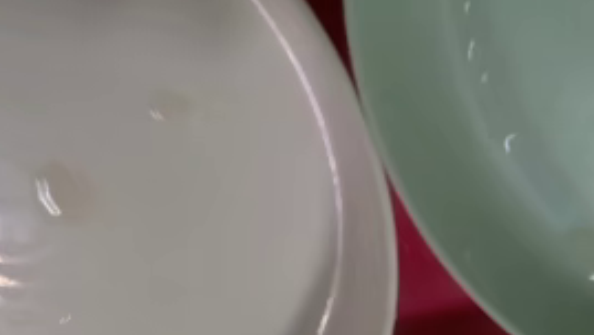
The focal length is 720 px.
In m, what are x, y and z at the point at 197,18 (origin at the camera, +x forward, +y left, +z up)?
(0.134, 0.019, 0.028)

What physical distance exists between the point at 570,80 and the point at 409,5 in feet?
0.111

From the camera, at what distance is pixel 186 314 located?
6.68 inches

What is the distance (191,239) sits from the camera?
0.159 metres

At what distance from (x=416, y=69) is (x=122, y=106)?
0.062m

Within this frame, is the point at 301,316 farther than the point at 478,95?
Yes

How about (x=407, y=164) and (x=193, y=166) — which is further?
(x=193, y=166)

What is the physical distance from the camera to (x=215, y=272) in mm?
162

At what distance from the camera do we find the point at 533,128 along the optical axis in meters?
0.132

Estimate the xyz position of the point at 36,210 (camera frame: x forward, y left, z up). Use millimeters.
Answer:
(165, 59, -10)

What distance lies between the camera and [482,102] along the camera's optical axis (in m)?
0.132

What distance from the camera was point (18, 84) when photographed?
15.0 cm

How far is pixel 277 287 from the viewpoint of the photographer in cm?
16.0

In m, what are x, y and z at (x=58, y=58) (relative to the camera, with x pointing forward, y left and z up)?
(0.145, 0.048, 0.022)

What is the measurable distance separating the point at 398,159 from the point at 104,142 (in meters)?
0.065

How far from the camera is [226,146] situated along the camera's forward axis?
0.480 feet

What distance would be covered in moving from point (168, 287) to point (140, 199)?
2.3 centimetres

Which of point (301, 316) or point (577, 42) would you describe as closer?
point (577, 42)

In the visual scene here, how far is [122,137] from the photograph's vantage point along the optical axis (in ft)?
0.496
